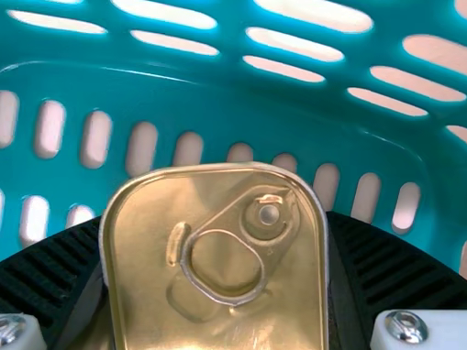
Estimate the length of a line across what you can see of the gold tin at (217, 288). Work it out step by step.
Physical span: about 5.8 cm
Endpoints: (109, 289), (325, 288)
Span in pixels = sqrt((325 - 109)^2 + (289 - 288)^2) = 216 px
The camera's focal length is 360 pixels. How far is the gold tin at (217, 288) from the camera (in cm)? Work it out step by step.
Depth = focal length * physical span / span in pixels = 360 * 5.8 / 216 = 9.7 cm
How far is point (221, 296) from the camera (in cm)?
9.7
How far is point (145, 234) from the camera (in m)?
0.096
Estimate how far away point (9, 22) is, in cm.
10.5
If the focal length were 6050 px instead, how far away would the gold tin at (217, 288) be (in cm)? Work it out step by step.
Depth = focal length * physical span / span in pixels = 6050 * 5.8 / 216 = 162.5 cm
